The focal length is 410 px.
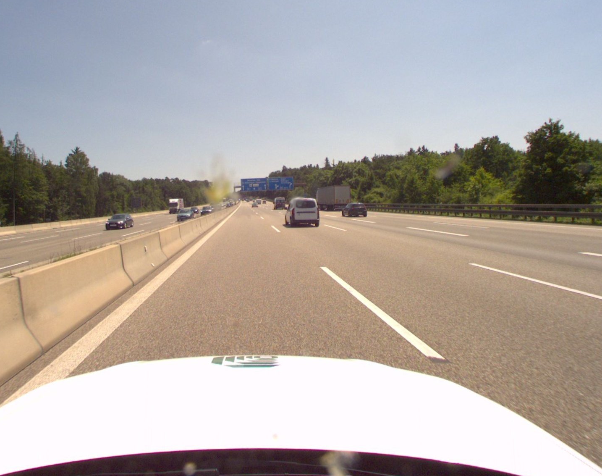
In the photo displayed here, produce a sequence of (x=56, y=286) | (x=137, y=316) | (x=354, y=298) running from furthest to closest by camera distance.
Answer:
(x=354, y=298)
(x=137, y=316)
(x=56, y=286)

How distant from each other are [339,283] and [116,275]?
4.07m

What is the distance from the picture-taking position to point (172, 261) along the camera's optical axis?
10.7 meters

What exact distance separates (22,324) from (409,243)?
13113mm

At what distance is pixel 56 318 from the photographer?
448 centimetres

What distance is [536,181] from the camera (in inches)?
1428

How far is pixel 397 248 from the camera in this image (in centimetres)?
1365

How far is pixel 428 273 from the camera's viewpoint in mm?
9047

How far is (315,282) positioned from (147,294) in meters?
3.12

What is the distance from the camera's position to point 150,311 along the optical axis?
5.68 metres

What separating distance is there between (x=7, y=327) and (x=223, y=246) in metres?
10.8

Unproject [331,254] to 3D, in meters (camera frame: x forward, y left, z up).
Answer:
(12.38, -0.77, -0.44)

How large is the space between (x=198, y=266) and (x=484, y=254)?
7798mm

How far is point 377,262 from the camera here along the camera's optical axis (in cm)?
1064

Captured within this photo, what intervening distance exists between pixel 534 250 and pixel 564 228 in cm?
1080

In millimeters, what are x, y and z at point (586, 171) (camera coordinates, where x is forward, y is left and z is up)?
(34642, -21324, 5214)

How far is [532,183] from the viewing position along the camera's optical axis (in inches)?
1433

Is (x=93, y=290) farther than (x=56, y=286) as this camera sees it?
Yes

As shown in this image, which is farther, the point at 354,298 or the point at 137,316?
the point at 354,298

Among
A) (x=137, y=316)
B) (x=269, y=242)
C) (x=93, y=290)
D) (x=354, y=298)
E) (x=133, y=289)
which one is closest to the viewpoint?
(x=137, y=316)

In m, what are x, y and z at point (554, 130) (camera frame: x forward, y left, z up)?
(35.88, -20.00, 8.78)

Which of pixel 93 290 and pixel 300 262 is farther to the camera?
pixel 300 262

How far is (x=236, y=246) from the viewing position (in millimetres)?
14359
